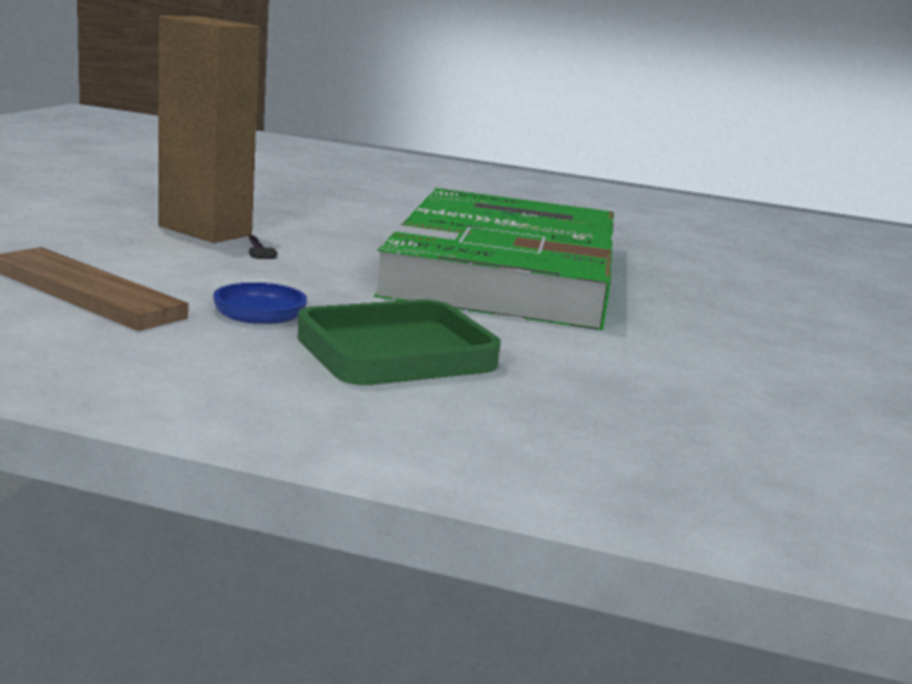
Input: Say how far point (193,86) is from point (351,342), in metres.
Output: around 0.26 m
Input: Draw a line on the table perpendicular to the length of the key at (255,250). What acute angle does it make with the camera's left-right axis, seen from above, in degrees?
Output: around 23°
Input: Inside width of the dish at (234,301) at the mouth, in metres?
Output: around 0.05 m
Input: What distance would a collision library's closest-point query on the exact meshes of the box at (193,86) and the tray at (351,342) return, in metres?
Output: around 0.19 m
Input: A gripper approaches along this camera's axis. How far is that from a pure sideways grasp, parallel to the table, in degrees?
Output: around 20°
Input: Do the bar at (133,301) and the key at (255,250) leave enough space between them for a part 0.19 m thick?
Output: nope
